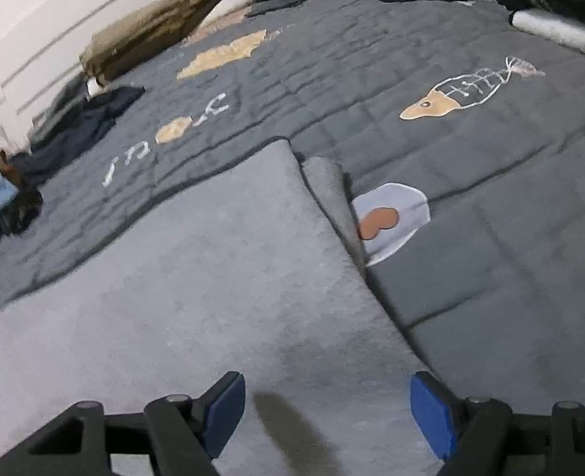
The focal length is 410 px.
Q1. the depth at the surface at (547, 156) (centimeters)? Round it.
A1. The surface at (547, 156) sits about 22 centimeters away.

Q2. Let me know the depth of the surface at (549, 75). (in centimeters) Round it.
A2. I'd say 29 centimeters.

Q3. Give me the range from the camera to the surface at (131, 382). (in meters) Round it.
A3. About 0.20 meters.

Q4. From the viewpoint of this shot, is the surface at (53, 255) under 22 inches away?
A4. Yes.

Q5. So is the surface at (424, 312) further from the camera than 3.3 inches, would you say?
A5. Yes.

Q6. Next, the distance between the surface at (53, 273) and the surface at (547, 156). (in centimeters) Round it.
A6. Just about 46 centimeters.

